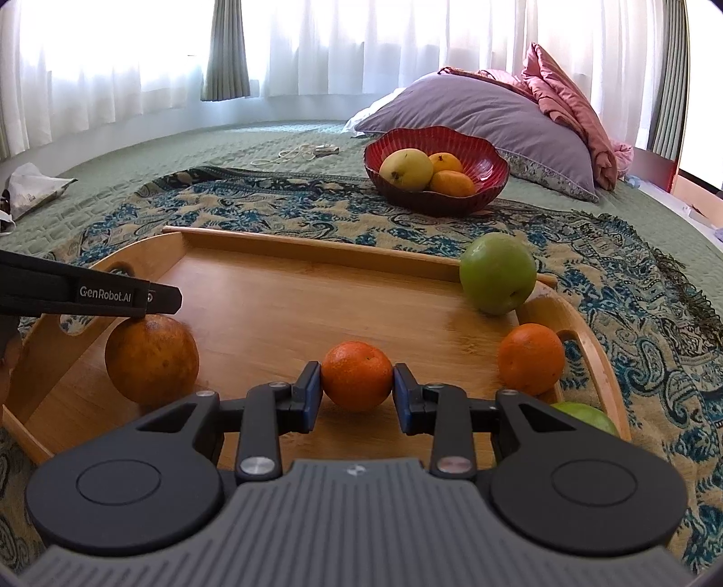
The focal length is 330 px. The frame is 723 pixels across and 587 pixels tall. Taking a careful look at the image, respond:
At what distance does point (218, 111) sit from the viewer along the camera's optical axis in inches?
61.10

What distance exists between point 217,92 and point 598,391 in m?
1.748

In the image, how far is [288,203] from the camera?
16.70 inches

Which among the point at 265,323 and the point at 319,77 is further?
the point at 319,77

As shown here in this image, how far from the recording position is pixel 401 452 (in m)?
0.144

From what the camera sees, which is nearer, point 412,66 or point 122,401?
point 122,401

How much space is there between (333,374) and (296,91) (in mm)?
1696

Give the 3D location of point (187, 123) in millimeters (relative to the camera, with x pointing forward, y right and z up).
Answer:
(1385, -847, 818)

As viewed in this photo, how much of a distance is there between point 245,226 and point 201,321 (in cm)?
17.1

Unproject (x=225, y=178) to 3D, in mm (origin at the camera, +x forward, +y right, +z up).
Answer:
(543, -234, 193)

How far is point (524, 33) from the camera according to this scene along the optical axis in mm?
1017

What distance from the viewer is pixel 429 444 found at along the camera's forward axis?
0.148 metres

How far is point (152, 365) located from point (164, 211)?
35.9 cm

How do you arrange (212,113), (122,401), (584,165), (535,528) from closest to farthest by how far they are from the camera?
(535,528)
(122,401)
(584,165)
(212,113)

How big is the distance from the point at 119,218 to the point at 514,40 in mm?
1539

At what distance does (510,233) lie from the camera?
380mm

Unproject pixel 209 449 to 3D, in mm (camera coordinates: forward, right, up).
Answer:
(70, -36, -40)

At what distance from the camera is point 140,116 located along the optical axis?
1.071 metres

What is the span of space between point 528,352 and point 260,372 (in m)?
0.147

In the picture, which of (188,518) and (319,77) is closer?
(188,518)

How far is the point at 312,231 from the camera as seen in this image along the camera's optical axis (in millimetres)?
352

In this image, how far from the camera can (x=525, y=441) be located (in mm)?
61

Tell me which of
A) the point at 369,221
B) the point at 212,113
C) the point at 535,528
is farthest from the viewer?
the point at 212,113
